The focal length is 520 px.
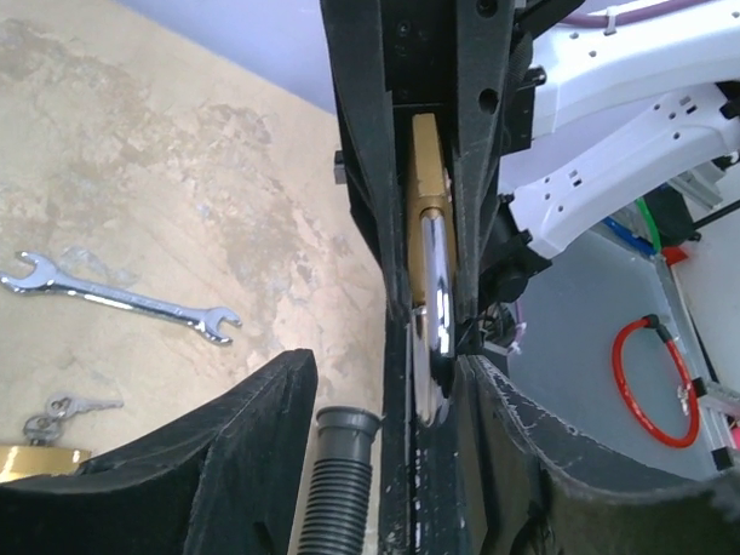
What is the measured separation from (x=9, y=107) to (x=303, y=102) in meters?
0.327

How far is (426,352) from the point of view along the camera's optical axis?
0.168 m

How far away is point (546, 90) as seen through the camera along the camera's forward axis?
32.5 cm

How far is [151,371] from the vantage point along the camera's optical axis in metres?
0.408

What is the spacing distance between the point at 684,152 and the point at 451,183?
1.031 ft

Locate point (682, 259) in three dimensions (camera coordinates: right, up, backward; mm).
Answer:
(1754, 98, -2794)

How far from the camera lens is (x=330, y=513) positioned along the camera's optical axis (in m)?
0.376

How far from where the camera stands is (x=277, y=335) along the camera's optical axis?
48.2cm

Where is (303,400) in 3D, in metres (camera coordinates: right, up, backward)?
(-0.017, -0.032, -0.136)

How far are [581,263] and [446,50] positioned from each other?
0.702 metres

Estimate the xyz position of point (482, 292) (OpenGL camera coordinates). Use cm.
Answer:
(11.8, -1.6, -53.6)

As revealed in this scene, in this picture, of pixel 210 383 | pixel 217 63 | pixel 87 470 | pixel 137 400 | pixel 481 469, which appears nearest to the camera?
pixel 87 470

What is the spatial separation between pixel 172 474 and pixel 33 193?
1.496 feet

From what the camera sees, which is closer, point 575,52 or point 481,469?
point 481,469

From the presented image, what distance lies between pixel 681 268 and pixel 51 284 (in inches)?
122.10

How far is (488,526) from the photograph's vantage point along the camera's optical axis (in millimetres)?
87

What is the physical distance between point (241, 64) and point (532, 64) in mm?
501

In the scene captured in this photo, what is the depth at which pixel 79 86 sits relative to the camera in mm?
524

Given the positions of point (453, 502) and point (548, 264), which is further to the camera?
point (548, 264)

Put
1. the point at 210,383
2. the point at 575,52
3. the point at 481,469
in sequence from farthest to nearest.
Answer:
the point at 210,383, the point at 575,52, the point at 481,469

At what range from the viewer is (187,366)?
16.69 inches

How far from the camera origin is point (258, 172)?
1.910 feet

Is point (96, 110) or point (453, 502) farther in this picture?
point (96, 110)
